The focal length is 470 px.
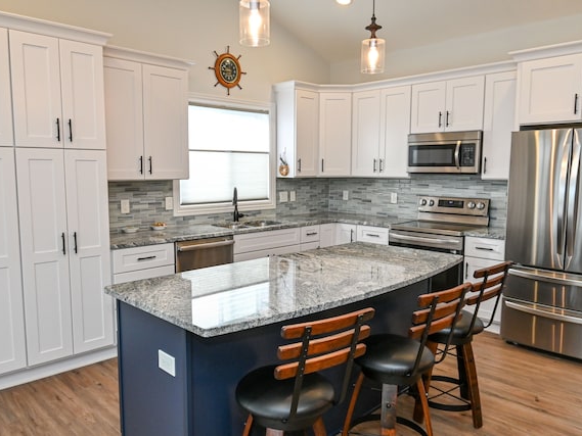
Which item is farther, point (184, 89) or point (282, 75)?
point (282, 75)

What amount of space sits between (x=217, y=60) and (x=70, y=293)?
8.85 feet

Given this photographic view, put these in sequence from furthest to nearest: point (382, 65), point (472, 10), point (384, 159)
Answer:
point (384, 159), point (472, 10), point (382, 65)

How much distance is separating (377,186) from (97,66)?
3.39 meters

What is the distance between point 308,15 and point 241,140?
1528mm

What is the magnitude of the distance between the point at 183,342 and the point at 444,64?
14.3ft

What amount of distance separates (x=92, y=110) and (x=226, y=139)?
175cm

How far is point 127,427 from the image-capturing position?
2.27 meters

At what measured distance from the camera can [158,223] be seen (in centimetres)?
432

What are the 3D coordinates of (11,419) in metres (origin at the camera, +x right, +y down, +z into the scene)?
(-1.66, 1.20, 2.73)

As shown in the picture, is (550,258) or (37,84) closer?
(37,84)

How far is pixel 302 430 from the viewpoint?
1.84 metres

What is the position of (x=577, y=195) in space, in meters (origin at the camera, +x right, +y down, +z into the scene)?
(2.14, -0.17, 3.52)

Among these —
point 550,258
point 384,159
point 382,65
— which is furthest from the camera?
point 384,159

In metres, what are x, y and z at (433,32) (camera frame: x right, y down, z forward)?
(1.48, -1.94, 4.87)

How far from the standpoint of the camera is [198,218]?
4712 millimetres

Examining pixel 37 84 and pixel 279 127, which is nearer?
pixel 37 84

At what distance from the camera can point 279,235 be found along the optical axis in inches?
186

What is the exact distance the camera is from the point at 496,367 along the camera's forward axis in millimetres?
3531

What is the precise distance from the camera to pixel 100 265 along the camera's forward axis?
11.4ft

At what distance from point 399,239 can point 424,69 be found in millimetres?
1958

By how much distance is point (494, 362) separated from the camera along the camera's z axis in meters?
3.61

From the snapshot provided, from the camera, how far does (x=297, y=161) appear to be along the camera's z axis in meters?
5.22
